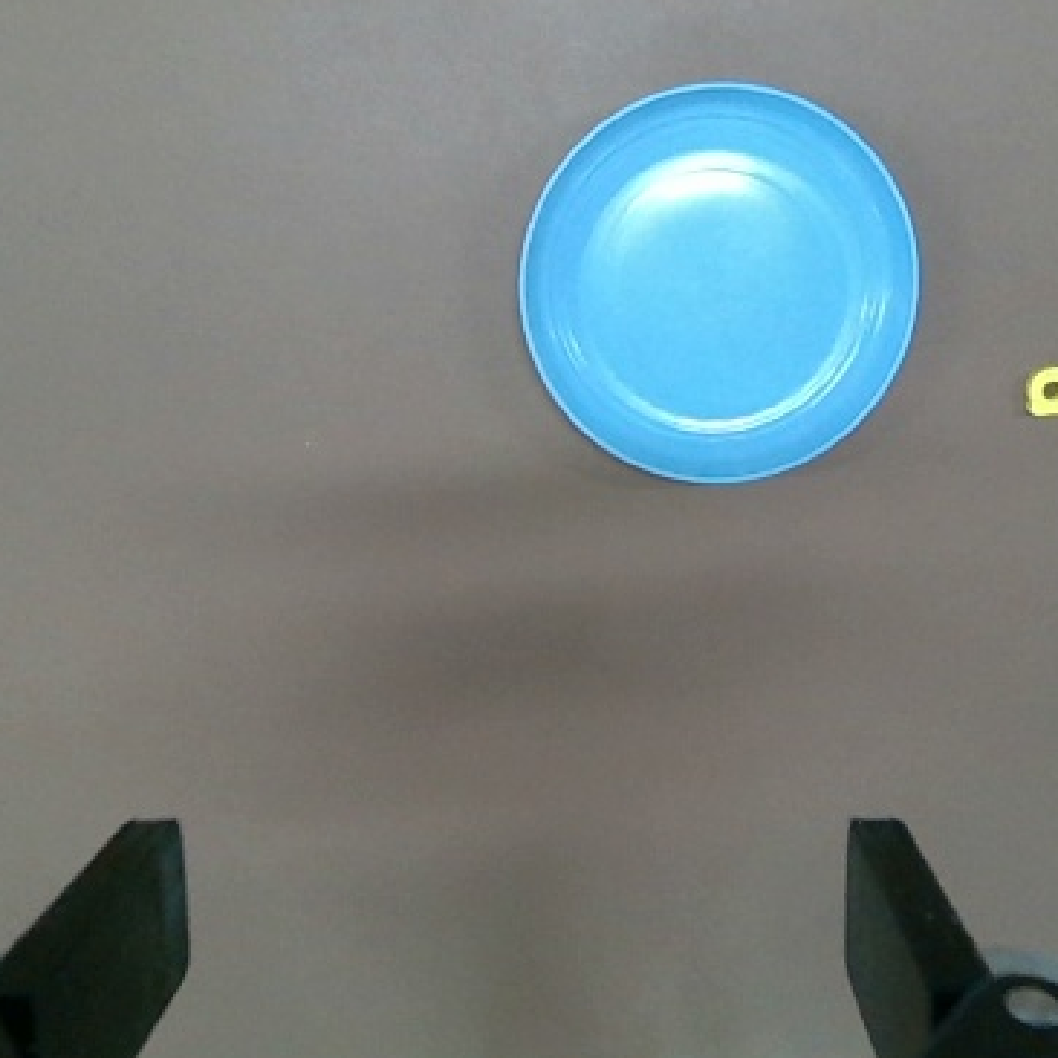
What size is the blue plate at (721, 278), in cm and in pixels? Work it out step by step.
Physical size ≈ 19.8 cm
Edges: (719, 82), (719, 484)
Size in pixels = 484 − 82 = 402 px
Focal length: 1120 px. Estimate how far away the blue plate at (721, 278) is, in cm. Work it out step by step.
Depth = focal length × physical size / size in pixels = 1120 × 19.8 / 402 = 55.2 cm
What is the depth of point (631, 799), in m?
0.621
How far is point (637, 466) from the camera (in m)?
0.569
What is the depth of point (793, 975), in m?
0.641
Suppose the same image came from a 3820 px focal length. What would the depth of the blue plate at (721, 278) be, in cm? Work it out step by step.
Depth = focal length × physical size / size in pixels = 3820 × 19.8 / 402 = 188.1 cm
